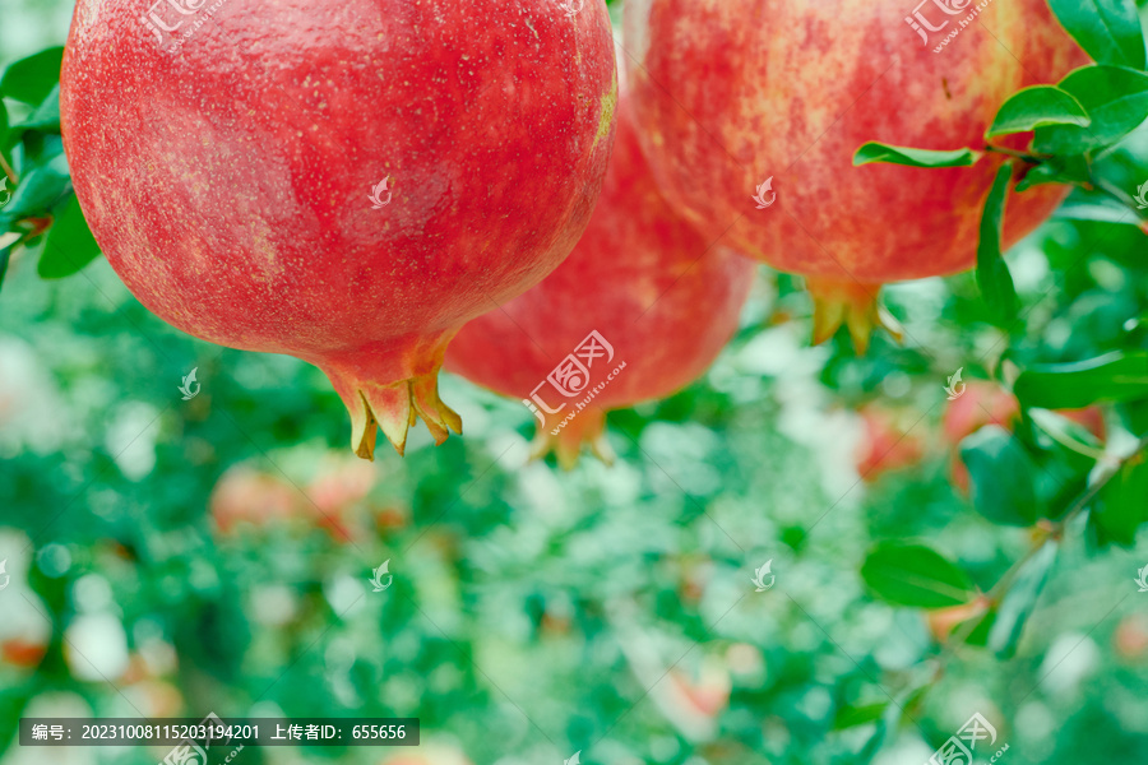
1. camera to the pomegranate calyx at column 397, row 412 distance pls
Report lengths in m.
I'd say 0.284m.
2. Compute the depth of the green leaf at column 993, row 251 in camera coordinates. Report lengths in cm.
Roughly 29.0cm from the viewpoint.
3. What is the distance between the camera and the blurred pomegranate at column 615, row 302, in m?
It's 0.354m away.
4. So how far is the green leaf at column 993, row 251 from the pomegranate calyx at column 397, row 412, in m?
They're about 0.123m apart.
